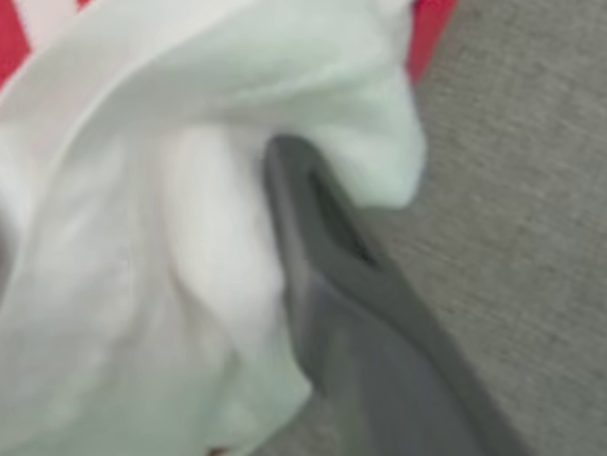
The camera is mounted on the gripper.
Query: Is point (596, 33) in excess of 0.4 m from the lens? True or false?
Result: False
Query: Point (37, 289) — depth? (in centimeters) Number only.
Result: 8.9
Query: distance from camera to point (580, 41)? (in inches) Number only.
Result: 6.8
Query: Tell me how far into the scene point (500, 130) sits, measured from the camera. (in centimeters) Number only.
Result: 16.9
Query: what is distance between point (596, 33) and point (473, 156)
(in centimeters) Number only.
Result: 3.8
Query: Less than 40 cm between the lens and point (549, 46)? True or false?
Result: True
